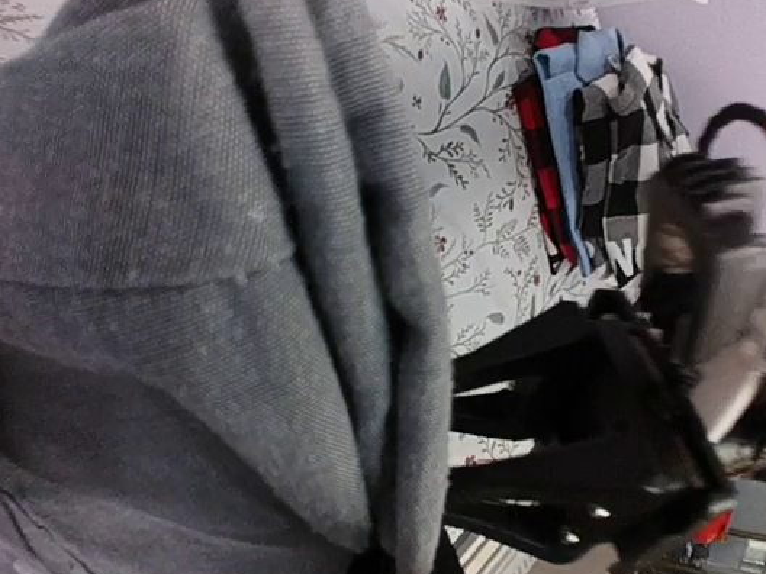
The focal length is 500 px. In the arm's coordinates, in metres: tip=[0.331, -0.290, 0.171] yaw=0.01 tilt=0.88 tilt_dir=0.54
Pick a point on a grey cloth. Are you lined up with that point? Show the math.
Grey cloth: pixel (221, 148)
Where the gripper would land, going straight down: (150, 386)
Gap right in the picture ~ -0.041 m (measured in the arm's xy plane; from this camera angle, the point appears right of the landing spot)
Gap up in the picture ~ 0.070 m
Picture right, in the arm's axes = (cos(yaw), sin(yaw)) = (cos(0.01), sin(0.01)) = (1.000, 0.010)
Picture up, in the arm's axes = (-sin(yaw), cos(yaw)) = (-0.010, 1.000)
Move = gap right * picture right + gap up * picture up = -0.041 * (1.000, 0.010) + 0.070 * (-0.010, 1.000) = (-0.042, 0.070) m
Goal = tip + move = (0.331, -0.290) + (-0.042, 0.070) = (0.289, -0.220) m
Length of the move = sqrt((-0.042)**2 + 0.070**2) = 0.082 m
Lined up (within 0.02 m)? 0.082 >= 0.02, so no
